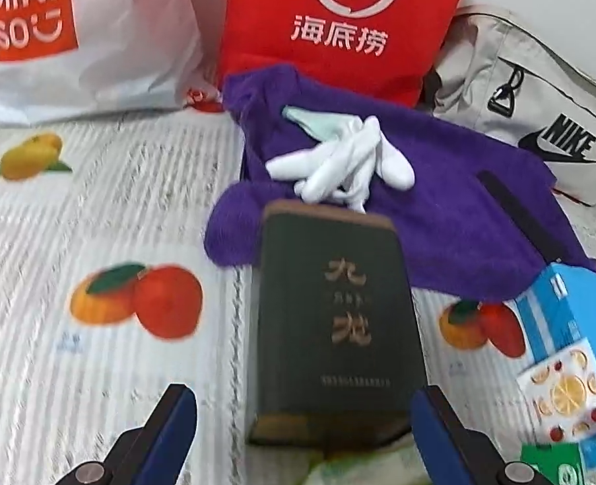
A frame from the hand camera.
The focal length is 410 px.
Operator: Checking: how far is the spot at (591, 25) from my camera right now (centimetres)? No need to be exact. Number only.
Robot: 46
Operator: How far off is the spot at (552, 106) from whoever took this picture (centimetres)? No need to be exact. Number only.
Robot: 40
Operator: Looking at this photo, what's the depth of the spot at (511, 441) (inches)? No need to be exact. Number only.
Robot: 9
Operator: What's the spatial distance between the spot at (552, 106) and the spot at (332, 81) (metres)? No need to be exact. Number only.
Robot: 0.27
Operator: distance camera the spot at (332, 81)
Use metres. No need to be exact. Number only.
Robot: 0.41
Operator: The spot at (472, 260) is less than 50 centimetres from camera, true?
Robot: yes
